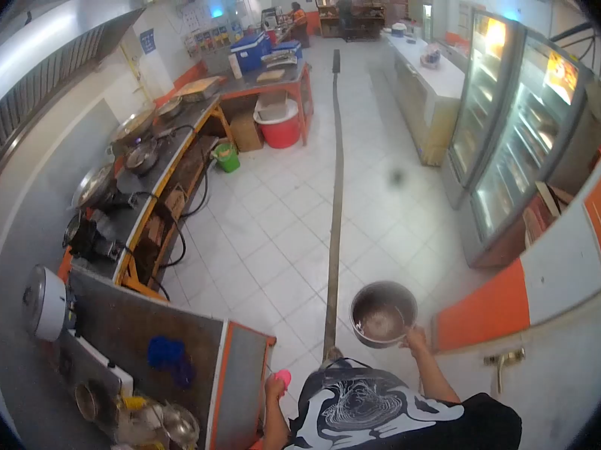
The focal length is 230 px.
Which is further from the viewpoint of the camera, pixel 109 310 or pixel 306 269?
pixel 306 269

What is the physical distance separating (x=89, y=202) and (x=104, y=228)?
1.316 ft

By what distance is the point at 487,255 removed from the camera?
4.147ft

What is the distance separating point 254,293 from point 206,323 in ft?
2.881

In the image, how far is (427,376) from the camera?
1.417 feet

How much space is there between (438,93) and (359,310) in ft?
6.125

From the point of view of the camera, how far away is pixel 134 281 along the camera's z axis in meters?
1.190

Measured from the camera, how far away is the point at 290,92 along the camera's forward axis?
7.027 ft

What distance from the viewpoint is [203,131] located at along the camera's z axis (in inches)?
104.63

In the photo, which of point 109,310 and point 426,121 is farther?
point 426,121

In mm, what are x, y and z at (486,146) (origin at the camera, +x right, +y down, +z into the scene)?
(1404, -581, 1243)

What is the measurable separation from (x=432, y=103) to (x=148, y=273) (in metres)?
2.898

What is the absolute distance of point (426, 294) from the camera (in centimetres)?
152.9

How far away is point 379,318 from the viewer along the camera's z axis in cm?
79.7

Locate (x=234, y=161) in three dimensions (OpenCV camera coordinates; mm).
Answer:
(-755, -721, 2500)

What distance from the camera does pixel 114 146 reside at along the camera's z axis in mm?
1501

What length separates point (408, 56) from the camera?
1.945 meters

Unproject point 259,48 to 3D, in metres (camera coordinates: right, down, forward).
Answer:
(-0.475, -2.083, 2.107)

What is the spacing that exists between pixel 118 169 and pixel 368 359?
7.778 feet

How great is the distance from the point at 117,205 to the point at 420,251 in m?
2.344
